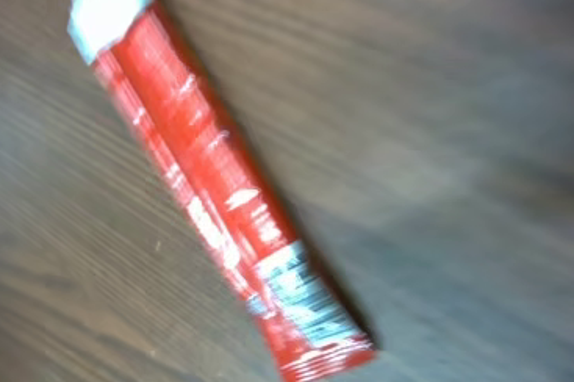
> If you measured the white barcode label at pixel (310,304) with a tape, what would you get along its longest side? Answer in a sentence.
The object referred to as the white barcode label at pixel (310,304) is roughly 3.2 centimetres long.
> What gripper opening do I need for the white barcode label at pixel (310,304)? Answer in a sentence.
From the image, the width of the white barcode label at pixel (310,304) is estimated at 1.6 centimetres.
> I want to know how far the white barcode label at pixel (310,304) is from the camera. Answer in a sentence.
Looking through the camera, the white barcode label at pixel (310,304) is about 15.1 centimetres away.
